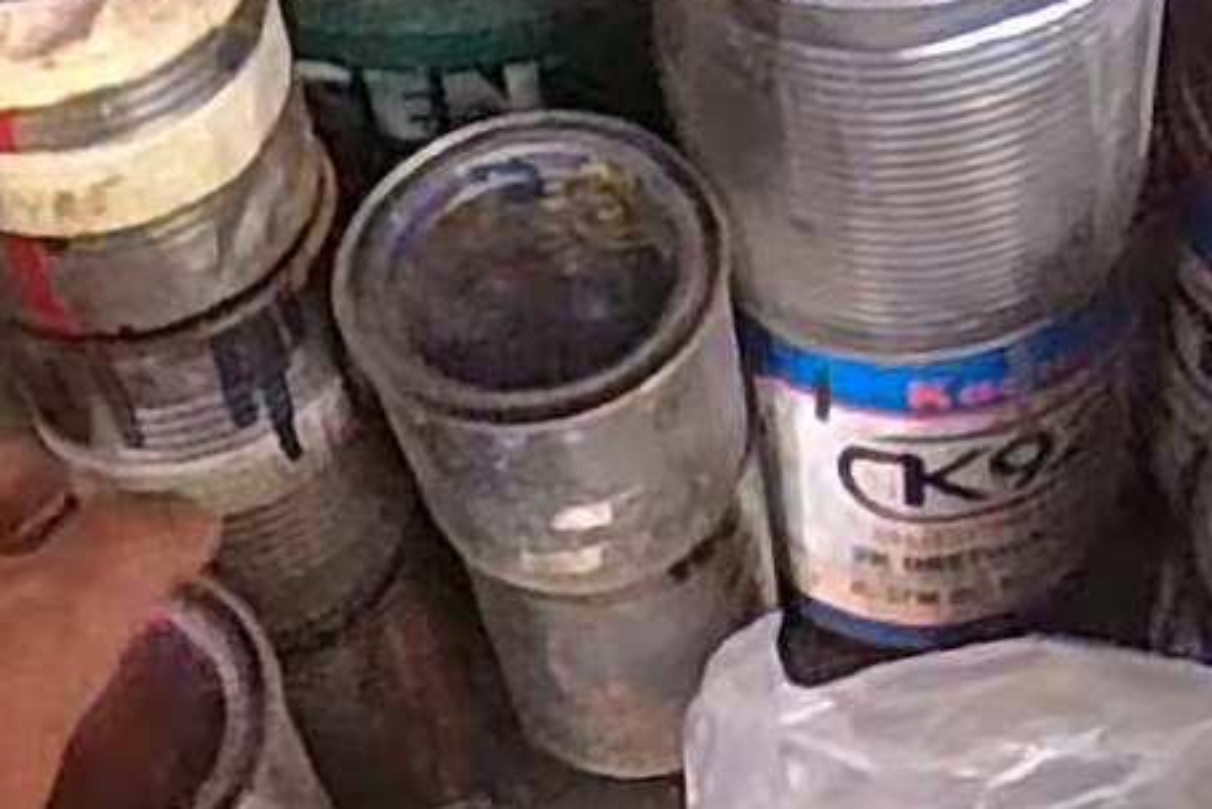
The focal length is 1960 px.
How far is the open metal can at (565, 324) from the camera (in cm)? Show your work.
Endpoints: (544, 111), (547, 595)
True span ≈ 9.9 cm
Span in pixels = √((547 − 544)² + (595 − 111)²) = 484 px
Distance from the camera = focal length × true span / span in pixels = 1960 × 9.9 / 484 = 40.1 cm
